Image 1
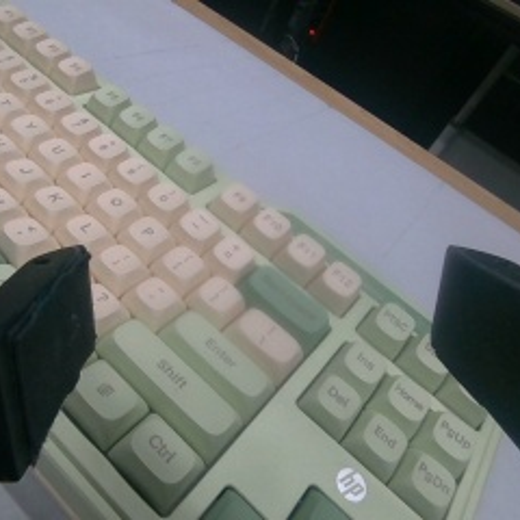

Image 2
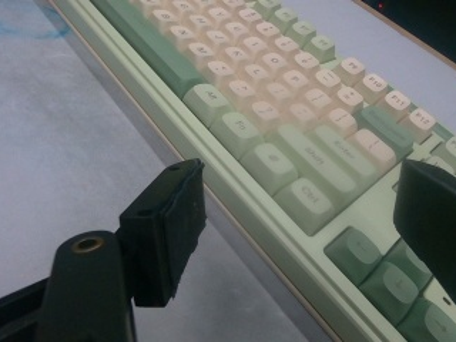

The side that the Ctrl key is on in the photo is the right.
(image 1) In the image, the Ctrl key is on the left.
